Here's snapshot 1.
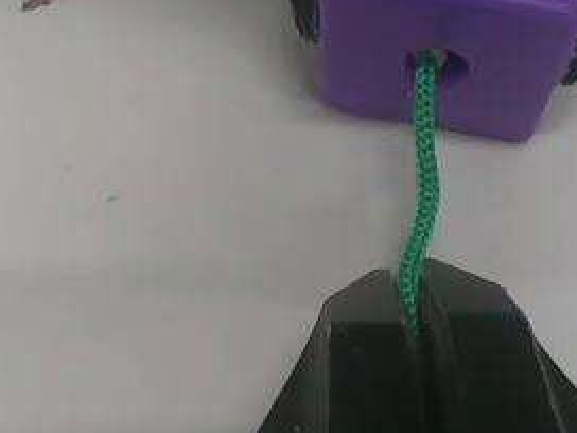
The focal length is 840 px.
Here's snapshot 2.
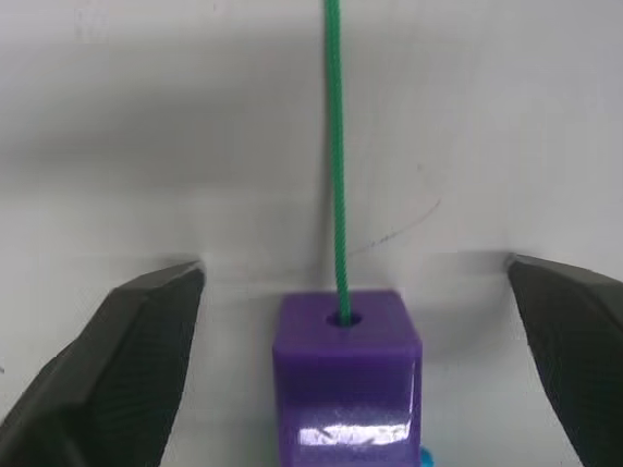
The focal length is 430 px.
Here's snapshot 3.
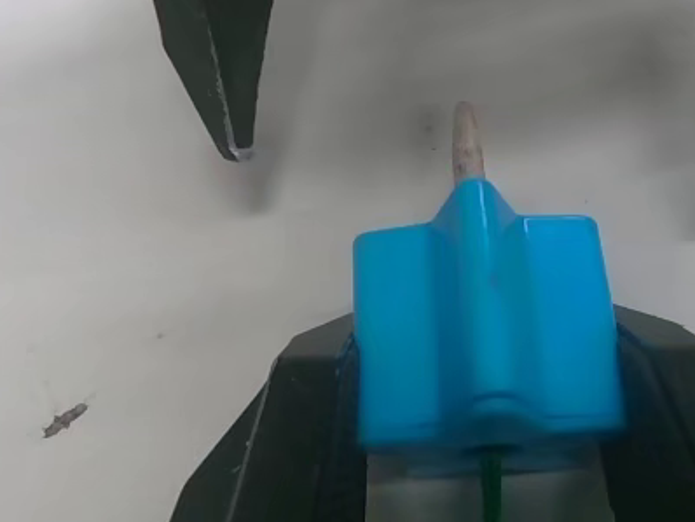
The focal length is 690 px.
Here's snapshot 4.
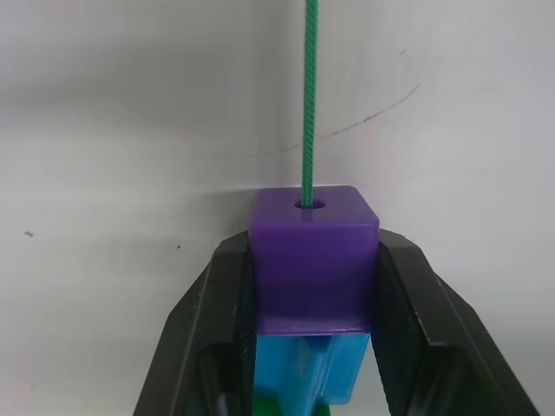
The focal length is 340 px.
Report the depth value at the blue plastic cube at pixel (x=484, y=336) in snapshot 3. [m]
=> about 0.072 m
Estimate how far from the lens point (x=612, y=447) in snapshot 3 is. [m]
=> about 0.077 m
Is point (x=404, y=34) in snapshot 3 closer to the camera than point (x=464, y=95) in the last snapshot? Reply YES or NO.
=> NO
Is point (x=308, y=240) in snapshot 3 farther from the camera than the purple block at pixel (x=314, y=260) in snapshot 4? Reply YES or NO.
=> YES
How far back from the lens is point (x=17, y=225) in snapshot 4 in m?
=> about 0.105 m
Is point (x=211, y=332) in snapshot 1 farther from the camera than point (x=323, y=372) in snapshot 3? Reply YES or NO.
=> YES
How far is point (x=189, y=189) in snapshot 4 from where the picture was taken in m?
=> about 0.099 m
